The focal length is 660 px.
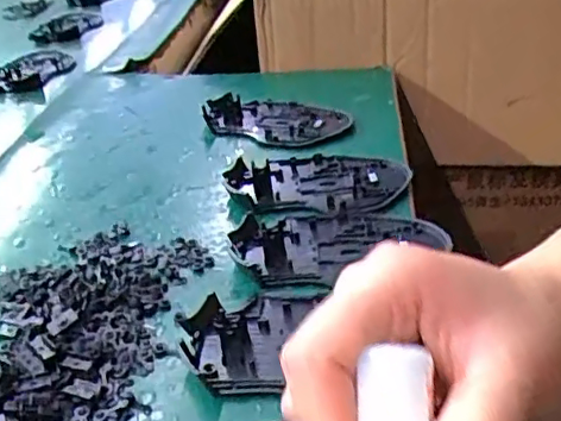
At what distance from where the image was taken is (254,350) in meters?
0.304

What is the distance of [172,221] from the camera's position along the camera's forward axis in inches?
15.98

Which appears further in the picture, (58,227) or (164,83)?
(164,83)

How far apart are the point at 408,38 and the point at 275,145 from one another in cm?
20.8

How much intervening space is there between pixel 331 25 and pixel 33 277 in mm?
454

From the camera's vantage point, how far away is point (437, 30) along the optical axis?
611mm

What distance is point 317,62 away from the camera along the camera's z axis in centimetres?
76.7

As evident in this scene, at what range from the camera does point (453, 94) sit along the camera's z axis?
630 mm

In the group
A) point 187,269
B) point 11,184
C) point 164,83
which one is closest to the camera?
point 187,269

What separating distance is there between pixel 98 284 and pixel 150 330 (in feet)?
0.131

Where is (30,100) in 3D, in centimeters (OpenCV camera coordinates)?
(-24.1, -10.6, 64.8)

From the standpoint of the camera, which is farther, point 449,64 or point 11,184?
point 449,64

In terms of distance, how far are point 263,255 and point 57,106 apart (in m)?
0.296

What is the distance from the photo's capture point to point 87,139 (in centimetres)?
52.5

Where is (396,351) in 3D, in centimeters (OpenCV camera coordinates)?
(3.3, 4.0, 18.7)

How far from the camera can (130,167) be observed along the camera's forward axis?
0.466m

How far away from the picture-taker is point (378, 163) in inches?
17.64

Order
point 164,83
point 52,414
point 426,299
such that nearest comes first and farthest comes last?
point 426,299 < point 52,414 < point 164,83

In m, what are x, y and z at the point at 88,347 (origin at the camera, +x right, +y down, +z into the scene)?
(-0.086, 0.062, 0.301)

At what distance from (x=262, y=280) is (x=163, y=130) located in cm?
21.5

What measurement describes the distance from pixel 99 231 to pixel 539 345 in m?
0.273

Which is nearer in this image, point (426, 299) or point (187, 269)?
point (426, 299)

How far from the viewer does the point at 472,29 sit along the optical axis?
0.605m
